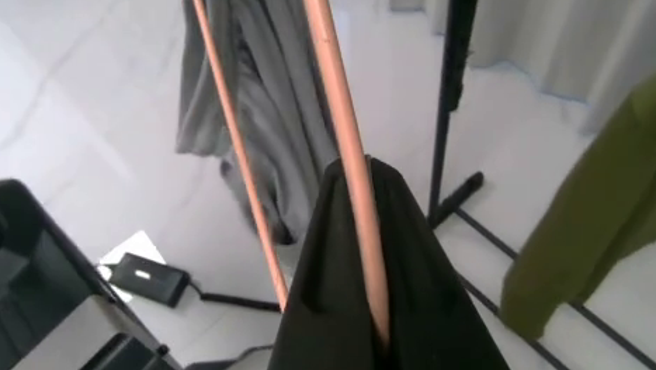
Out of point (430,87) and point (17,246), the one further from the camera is point (430,87).
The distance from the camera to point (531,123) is 1.37 meters.
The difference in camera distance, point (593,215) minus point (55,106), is -1.15 meters.
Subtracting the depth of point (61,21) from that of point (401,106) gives -0.43 meters.
